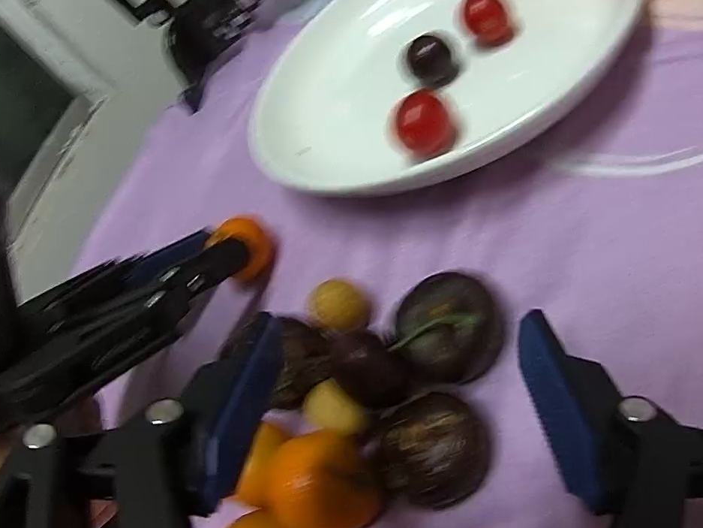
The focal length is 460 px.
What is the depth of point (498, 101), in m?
0.225
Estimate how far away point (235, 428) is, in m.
0.079
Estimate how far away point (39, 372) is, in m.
0.119
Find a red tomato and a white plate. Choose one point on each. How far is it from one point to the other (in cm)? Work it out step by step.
Red tomato: at (423, 126), depth ~ 20.7 cm
White plate: at (327, 103), depth ~ 31.1 cm
Gap across the image ~ 7.0 cm
Depth gap = 31.1 - 20.7 = 10.4 cm
Distance = sqrt(gap across the image**2 + depth gap**2) = sqrt(7.0**2 + 10.4**2) = 12.5 cm
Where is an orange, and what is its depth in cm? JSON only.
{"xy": [323, 493], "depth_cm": 12.4}
